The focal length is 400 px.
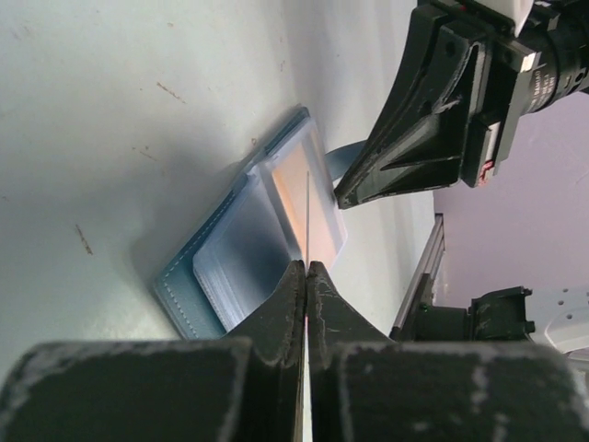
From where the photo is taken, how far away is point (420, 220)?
59.0cm

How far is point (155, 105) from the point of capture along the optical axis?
151 mm

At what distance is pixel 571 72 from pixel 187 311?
246 mm

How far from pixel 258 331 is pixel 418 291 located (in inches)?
19.69

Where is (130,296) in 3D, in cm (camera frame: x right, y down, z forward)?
(-5.7, 2.6, 13.9)

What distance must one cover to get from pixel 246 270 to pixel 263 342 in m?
0.105

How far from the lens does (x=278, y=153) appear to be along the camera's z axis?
0.677ft

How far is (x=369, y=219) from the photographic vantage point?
1.233 feet

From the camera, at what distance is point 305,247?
0.230 m

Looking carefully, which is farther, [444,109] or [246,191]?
[444,109]

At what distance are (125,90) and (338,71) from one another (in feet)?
0.686

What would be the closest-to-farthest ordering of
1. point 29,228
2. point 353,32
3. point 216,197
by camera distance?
point 29,228 < point 216,197 < point 353,32

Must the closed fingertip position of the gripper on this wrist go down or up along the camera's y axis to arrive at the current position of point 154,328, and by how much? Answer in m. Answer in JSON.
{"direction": "down", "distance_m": 0.021}

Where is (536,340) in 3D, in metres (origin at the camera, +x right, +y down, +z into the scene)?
(0.262, 0.129, 0.414)

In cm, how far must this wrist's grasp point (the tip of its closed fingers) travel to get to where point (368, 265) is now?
23.1

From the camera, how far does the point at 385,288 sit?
418mm

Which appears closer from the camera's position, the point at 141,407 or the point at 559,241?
the point at 141,407

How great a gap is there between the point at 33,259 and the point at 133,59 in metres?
0.076

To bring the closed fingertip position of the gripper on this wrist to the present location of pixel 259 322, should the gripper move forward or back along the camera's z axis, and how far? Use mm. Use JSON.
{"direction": "back", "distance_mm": 62}

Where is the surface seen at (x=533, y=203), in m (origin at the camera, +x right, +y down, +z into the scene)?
(0.433, -0.032, 0.695)

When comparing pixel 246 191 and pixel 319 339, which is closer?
pixel 319 339

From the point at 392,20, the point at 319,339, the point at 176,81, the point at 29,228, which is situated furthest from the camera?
the point at 392,20

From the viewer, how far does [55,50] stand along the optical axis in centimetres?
11.8

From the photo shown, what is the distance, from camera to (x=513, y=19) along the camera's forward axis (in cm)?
18.8

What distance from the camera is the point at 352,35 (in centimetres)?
34.1

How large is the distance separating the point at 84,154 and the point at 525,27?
23.6cm

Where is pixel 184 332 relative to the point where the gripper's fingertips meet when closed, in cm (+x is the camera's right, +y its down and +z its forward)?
(-4.7, 2.5, 0.4)
